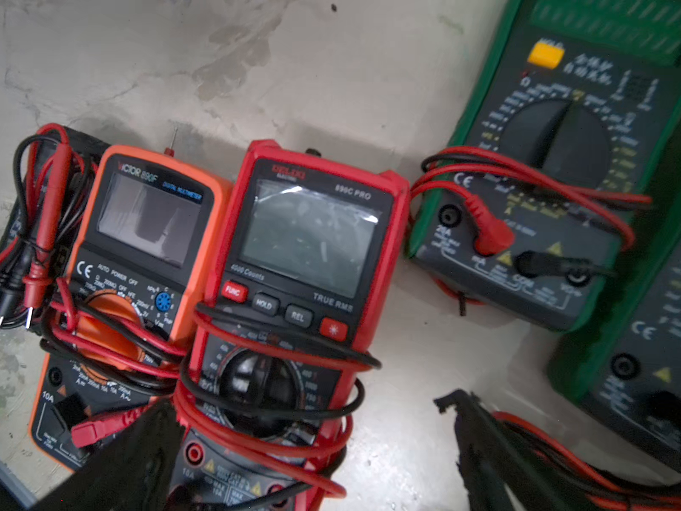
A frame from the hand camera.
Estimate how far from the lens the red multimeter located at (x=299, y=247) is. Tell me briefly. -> It's about 13.0 cm away.
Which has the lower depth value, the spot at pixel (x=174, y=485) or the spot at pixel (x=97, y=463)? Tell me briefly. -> The nearer one is the spot at pixel (x=97, y=463).
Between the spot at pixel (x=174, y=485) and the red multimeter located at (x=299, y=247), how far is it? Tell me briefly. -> Just about 11.6 cm.
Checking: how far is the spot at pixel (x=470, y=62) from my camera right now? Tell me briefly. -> Around 17.7 cm.
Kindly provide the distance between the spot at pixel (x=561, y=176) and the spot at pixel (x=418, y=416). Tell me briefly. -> The distance is about 13.2 cm.
